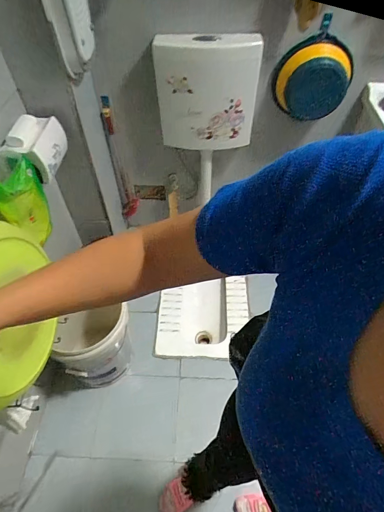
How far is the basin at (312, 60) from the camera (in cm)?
130.2
